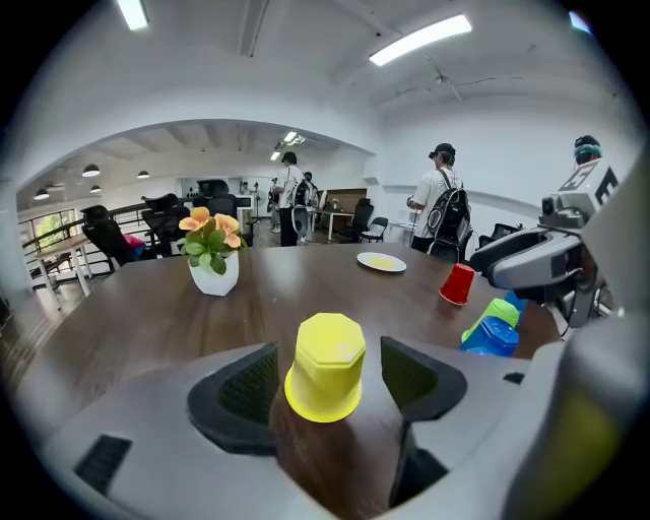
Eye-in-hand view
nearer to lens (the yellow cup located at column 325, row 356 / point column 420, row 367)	Point column 420, row 367.
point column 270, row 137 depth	12.1 feet.
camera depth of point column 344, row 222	12.8 feet.
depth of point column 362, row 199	10.7 feet.
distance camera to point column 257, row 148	13.3 feet.
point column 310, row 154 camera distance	14.8 feet.
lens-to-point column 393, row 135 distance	7.7 feet.
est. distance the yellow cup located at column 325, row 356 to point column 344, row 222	13.1 feet.
